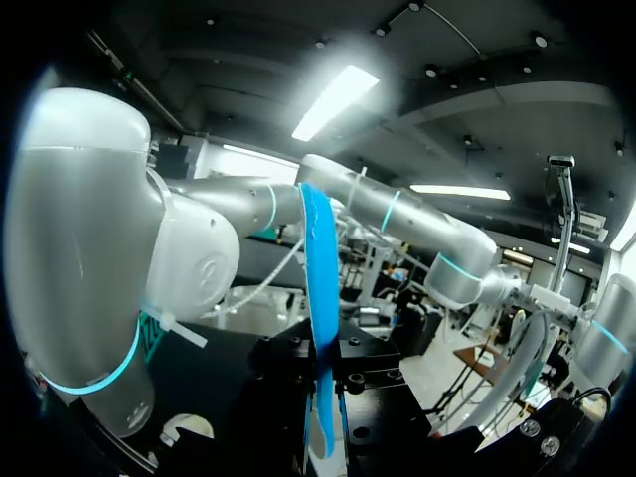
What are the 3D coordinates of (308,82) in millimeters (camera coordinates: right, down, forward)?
(-214, -2231, 2274)

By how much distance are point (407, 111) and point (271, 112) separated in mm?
2527

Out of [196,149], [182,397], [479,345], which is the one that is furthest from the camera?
[196,149]

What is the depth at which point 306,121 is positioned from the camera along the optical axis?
2.149 metres

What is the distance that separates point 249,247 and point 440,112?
2.542 m

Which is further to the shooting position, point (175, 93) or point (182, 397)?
point (175, 93)

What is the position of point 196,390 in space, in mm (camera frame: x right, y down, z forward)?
(-320, 365, 358)

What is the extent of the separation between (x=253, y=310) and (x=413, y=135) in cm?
320.8

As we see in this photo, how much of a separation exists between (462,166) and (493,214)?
2.460m

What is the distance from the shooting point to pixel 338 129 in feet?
10.925

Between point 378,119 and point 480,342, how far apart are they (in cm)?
408.0

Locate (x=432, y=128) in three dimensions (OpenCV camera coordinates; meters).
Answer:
(1.625, -1.730, 2.492)

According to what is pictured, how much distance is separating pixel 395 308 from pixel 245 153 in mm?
4545

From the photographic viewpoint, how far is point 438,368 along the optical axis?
1.857m

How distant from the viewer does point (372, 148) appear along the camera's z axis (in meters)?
3.781

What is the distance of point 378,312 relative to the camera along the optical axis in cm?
214.8

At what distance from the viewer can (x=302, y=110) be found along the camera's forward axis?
3.049 m

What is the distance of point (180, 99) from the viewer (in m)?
2.624

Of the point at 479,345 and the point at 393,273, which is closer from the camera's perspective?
the point at 479,345

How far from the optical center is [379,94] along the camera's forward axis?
2.107 meters

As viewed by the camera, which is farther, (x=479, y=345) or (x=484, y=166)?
(x=484, y=166)

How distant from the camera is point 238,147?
431.9 cm

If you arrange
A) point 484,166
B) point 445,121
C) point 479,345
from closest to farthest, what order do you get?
point 479,345
point 445,121
point 484,166
